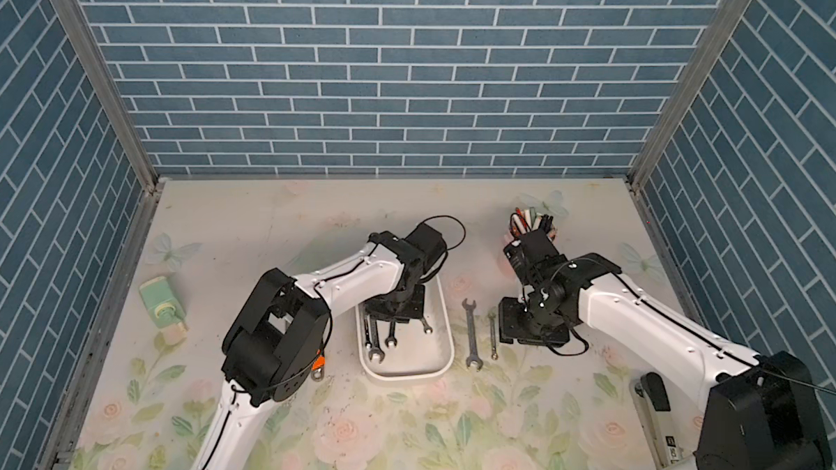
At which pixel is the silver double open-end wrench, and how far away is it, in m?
(473, 360), 0.936 m
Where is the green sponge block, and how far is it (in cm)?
(162, 303), 93.0 cm
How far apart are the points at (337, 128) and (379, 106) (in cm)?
11.5
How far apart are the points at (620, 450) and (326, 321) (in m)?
0.595
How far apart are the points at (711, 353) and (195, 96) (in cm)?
100.9
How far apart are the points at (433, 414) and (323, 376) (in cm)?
20.2
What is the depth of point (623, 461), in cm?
83.7
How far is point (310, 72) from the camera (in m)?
1.048
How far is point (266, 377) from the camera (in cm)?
56.9
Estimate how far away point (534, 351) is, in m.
0.958
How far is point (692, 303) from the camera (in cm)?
107.5
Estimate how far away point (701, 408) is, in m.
0.482
